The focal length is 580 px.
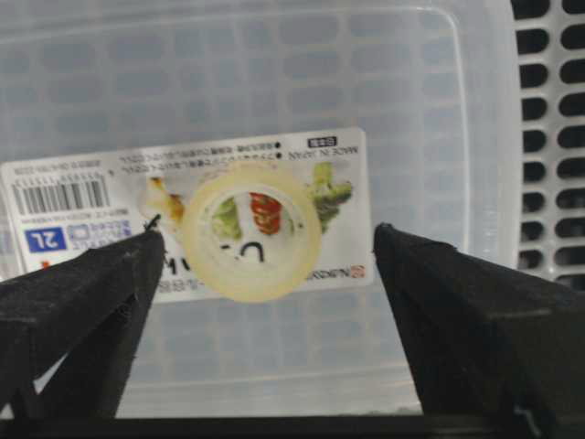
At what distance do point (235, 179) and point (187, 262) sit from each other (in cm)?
3.1

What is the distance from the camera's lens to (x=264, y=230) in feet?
0.62

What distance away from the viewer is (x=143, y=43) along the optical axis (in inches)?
6.82

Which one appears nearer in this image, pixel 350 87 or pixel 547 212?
pixel 350 87

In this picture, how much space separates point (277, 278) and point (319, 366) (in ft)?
0.13

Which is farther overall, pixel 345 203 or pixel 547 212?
pixel 547 212

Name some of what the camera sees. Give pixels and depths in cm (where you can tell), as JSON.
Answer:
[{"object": "cellophane tape", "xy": [251, 231], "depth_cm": 19.0}, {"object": "large clear box", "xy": [275, 91]}]

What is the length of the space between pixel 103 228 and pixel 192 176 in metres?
0.04

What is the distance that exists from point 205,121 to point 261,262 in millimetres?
49

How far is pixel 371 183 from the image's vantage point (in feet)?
0.61

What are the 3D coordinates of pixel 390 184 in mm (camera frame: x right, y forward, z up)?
(35, 185, 10)

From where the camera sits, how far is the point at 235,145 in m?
0.18

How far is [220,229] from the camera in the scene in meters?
0.19

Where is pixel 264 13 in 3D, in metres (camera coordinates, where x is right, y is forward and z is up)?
(-0.005, 0.170, 0.059)

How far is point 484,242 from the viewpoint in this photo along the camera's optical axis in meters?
0.19

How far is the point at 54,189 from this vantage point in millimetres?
187

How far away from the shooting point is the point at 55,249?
19.3 cm
